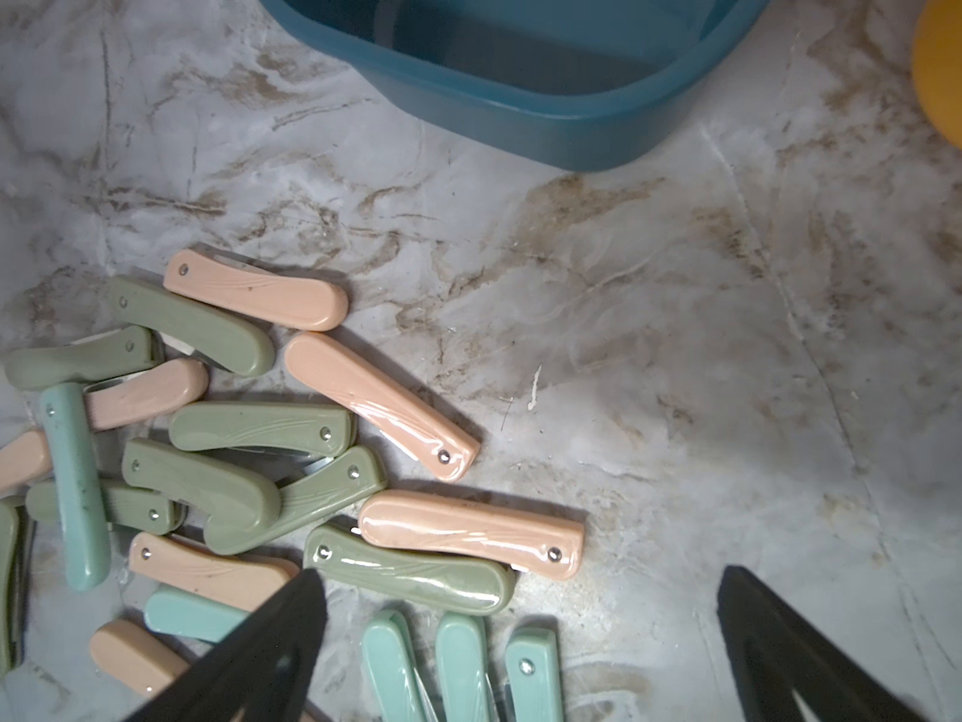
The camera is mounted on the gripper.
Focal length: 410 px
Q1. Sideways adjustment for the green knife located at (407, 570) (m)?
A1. Left 0.051 metres.

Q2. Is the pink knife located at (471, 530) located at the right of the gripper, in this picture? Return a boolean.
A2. False

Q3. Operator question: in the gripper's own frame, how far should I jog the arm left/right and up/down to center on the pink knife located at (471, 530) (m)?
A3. Left 0.023 metres, then down 0.047 metres.

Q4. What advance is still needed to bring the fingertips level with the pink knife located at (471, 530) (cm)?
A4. 5.8 centimetres.

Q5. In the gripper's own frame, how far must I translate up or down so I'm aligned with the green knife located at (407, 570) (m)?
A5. Down 0.065 metres.

